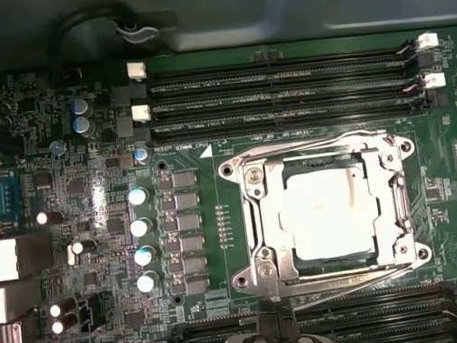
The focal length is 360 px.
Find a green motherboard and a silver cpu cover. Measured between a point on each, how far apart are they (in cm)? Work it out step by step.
Green motherboard: pixel (166, 119), depth ~ 17.9 cm
Silver cpu cover: pixel (326, 207), depth ~ 17.6 cm
Difference in the image plane ~ 9.0 cm
Depth difference = 17.9 - 17.6 = 0.3 cm
Distance = sqrt(difference in the image plane**2 + depth difference**2) = sqrt(9.0**2 + 0.3**2) = 9.0 cm
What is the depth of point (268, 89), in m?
0.18
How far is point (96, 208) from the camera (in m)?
0.18
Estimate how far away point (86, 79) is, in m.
0.18
